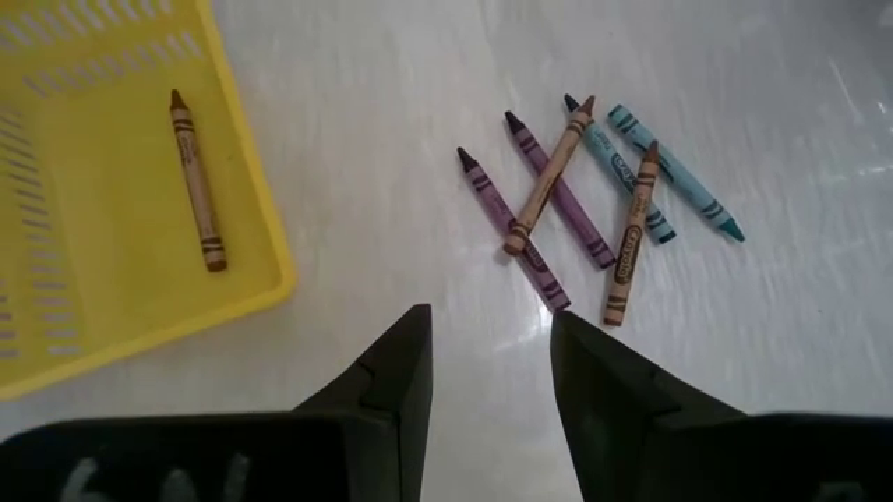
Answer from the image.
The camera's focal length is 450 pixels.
In image coordinates, the brown crayon at (581, 119) lies on the following side of the gripper: right.
direction to move the yellow tray at (109, 290) to reach the brown crayon at (581, 119), left or right: right
Vertical direction of the yellow tray at (109, 290) from the brown crayon at (581, 119) in the frame: down
Toward the purple crayon at (537, 271), the teal-blue crayon at (621, 117) must move in the image in this vertical direction: down.
If the teal-blue crayon at (621, 117) were picked up and set down at the yellow tray at (109, 290), it would have traveled across the image to the left.
